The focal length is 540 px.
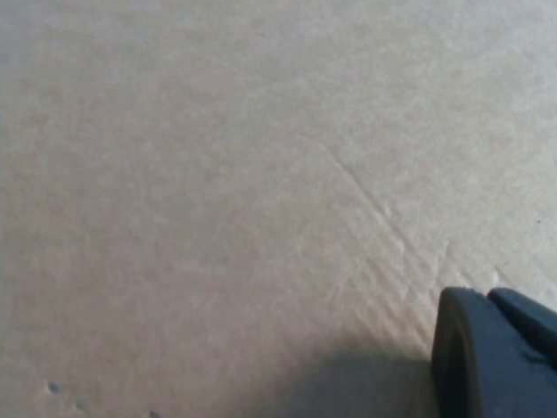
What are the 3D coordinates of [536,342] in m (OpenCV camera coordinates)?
(0.044, 0.023, 0.093)

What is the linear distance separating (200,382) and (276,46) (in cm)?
10.0

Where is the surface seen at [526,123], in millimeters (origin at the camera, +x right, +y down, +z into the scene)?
(71, -24, 157)

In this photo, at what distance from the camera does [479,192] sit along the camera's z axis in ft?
0.46

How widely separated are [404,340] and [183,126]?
76mm

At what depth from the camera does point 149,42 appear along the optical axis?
15.7 cm

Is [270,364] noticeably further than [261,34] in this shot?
No

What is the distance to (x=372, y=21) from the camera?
6.79 inches

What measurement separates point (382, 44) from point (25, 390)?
133 millimetres

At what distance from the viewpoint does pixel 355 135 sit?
146mm

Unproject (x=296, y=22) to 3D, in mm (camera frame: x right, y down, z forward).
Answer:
(5, -57, 168)

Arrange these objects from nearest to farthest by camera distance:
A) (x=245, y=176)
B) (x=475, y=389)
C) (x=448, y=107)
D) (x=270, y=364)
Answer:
(x=475, y=389) < (x=270, y=364) < (x=245, y=176) < (x=448, y=107)

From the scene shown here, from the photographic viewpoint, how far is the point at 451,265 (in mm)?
128

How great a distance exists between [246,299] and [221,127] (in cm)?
4.9

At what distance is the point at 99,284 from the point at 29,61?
0.233 ft

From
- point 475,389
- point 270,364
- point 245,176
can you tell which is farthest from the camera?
point 245,176

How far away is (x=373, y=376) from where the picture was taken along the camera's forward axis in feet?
0.36

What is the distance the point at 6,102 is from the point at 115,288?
0.06 m

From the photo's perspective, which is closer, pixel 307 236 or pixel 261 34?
pixel 307 236

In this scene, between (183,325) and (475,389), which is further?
(183,325)

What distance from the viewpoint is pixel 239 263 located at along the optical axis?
122 millimetres

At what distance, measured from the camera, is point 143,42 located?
0.16m

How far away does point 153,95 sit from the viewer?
0.15 m
